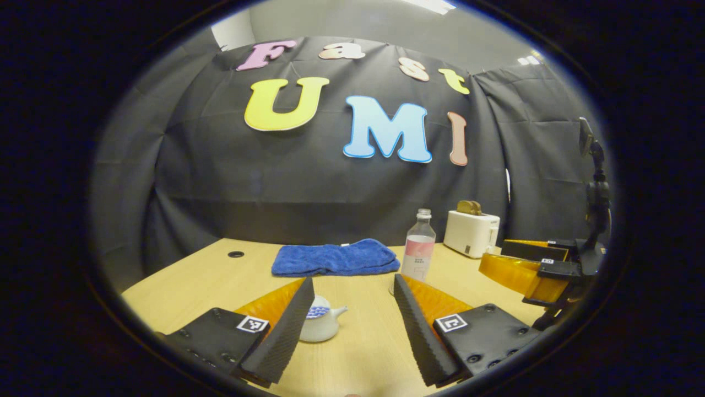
Tell me the distance from the camera to the spot at pixel 474,161. Answer: Around 0.709 m
Estimate depth: the spot at pixel 387,89. Answer: Around 0.664 m
Less than 0.3 m between the lens and the spot at pixel 482,170? Answer: No
Can you tell how far the spot at pixel 223,113 is from the camera? Answer: Around 0.519 m
Looking at this photo, is the spot at pixel 235,262 or the spot at pixel 396,141 farther from where the picture was taken? Answer: The spot at pixel 396,141
How far is the spot at pixel 406,177 from me, looking through this camera? Answer: Around 0.686 m
Distance from the spot at pixel 387,89 to the spot at pixel 235,262? Answer: Around 0.998 m
